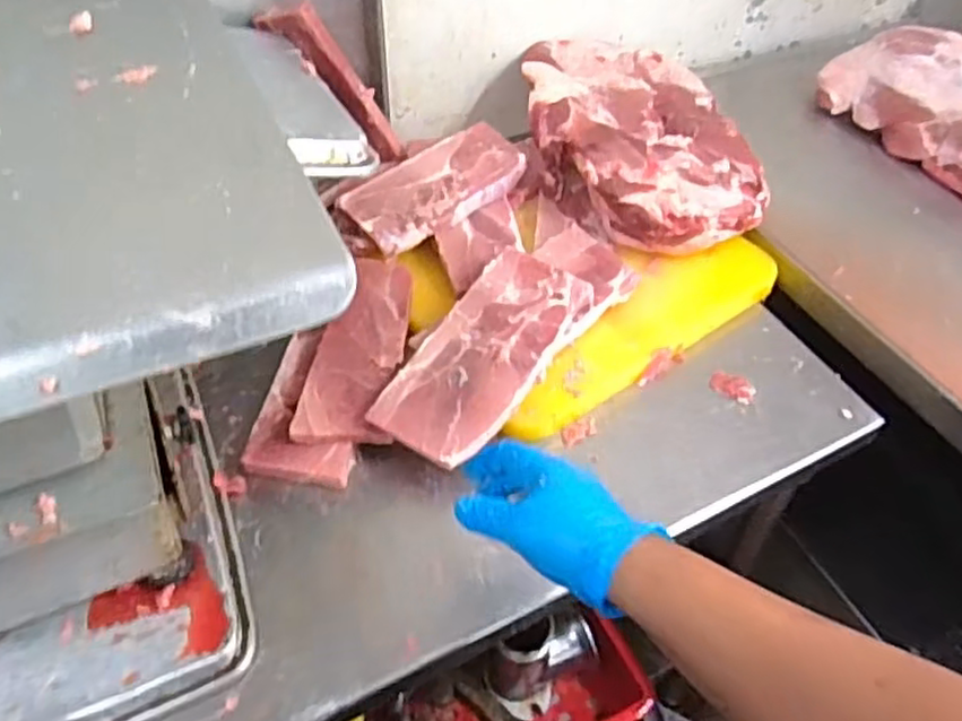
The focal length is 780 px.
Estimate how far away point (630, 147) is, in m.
0.92
